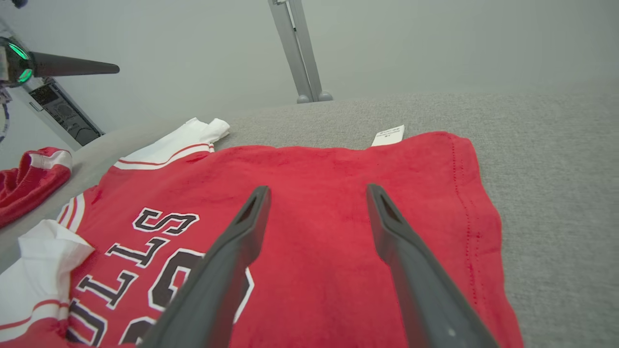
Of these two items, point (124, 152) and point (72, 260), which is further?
point (124, 152)

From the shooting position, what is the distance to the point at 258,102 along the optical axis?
0.758 meters

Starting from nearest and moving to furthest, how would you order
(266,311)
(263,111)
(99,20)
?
(266,311), (263,111), (99,20)

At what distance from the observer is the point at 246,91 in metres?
0.741

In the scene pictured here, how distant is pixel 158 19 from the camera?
2.121 ft

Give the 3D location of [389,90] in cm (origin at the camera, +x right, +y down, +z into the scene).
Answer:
(21.0, -22.0, 62.4)

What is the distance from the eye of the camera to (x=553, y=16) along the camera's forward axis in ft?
1.424

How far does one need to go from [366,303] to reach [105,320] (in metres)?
0.184

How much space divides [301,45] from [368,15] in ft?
0.569

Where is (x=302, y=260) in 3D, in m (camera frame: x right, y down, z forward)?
(-0.004, 0.054, 0.149)

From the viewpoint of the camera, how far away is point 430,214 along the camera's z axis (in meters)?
0.150

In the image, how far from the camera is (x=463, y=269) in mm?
124

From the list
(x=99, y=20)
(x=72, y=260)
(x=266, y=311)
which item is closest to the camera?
(x=266, y=311)

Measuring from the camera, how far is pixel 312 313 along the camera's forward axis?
12.6 cm

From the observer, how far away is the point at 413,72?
1.903 ft

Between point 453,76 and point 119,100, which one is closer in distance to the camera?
point 453,76

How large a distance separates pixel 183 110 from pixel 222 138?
0.662 metres

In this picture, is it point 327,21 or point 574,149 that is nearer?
point 574,149

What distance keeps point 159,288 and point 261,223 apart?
136 mm

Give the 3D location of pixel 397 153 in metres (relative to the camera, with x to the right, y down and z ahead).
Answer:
(0.072, -0.016, 0.194)

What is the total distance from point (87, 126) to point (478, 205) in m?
1.416

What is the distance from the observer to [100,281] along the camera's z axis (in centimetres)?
18.8

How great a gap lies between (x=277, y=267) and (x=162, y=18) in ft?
2.602
